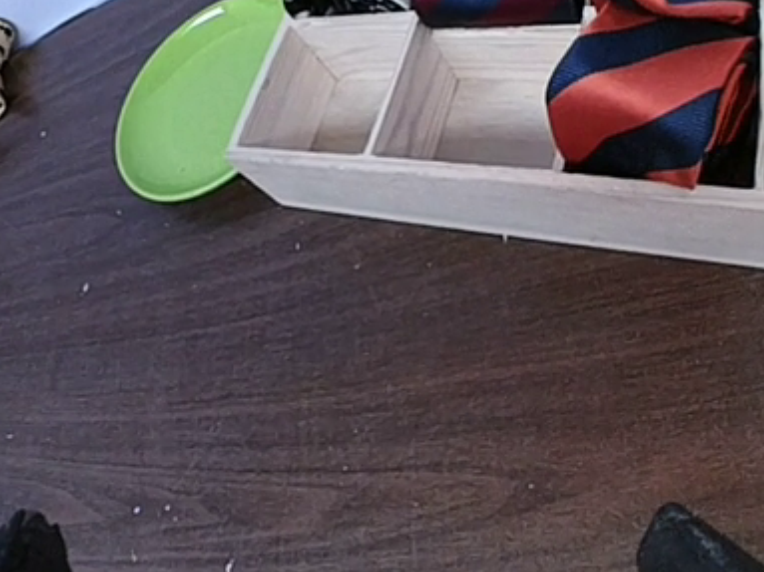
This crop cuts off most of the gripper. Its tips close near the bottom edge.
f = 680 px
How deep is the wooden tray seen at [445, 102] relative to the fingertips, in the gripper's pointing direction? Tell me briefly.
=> That'd be 250 mm.
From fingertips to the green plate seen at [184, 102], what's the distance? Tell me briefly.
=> About 371 mm straight-line.
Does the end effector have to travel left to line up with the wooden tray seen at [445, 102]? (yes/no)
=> No.
